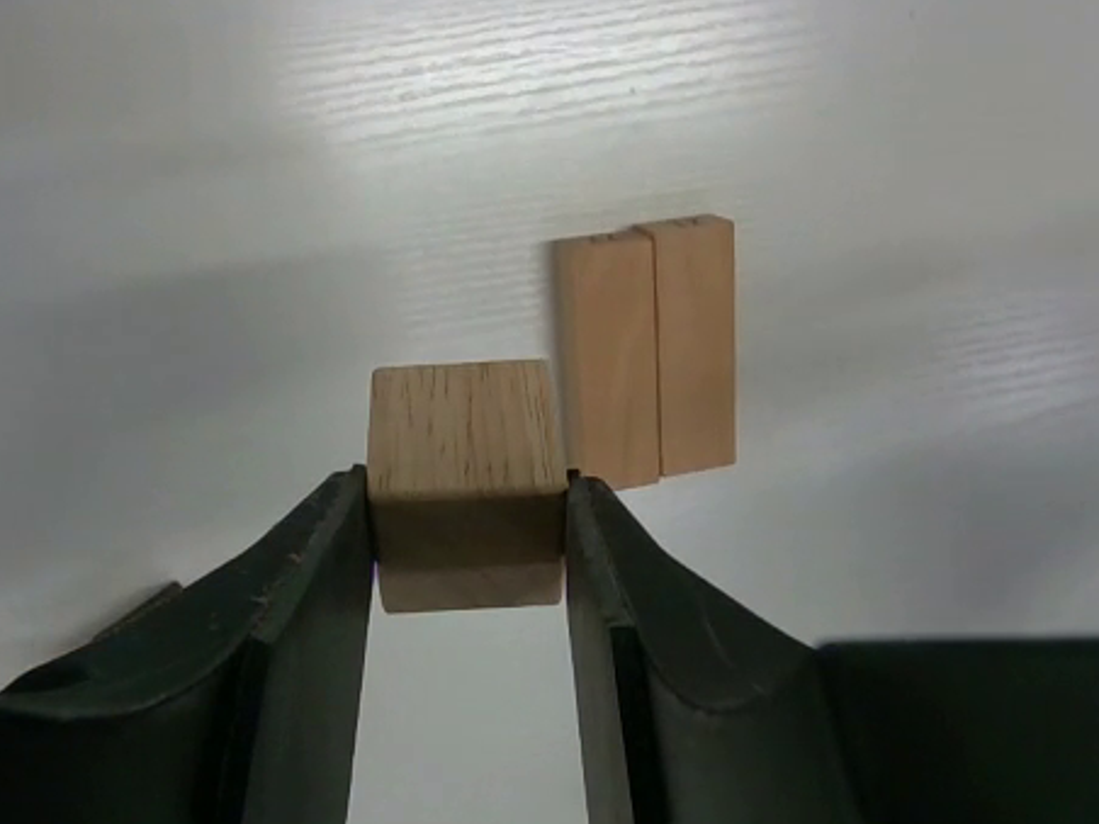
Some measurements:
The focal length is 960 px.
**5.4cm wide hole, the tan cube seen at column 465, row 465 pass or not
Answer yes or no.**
yes

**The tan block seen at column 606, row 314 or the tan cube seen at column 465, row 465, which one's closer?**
tan cube

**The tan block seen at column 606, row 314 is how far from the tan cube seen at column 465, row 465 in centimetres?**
13.6

